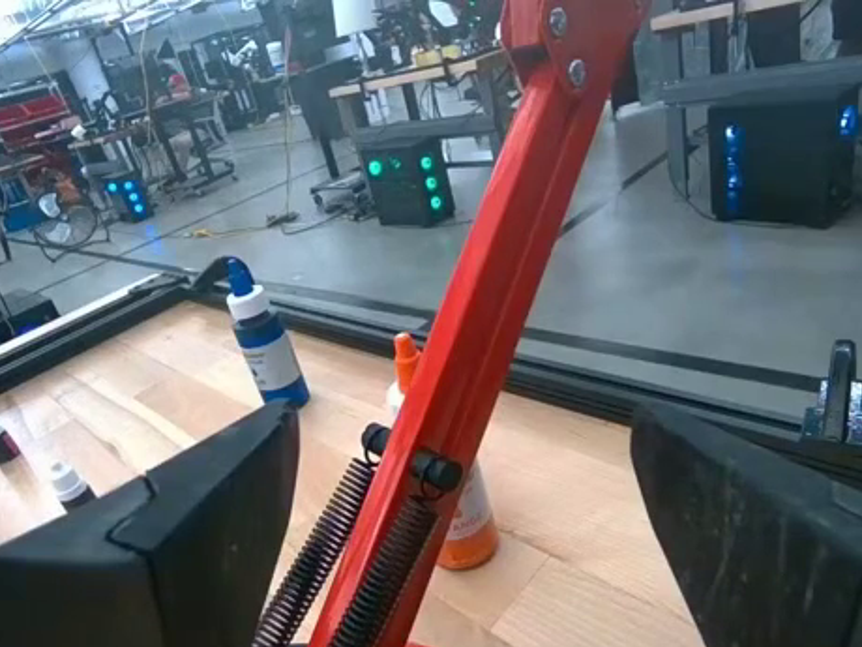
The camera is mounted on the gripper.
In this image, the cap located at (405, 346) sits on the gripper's left.
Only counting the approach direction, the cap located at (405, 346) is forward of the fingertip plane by fourteen centimetres.
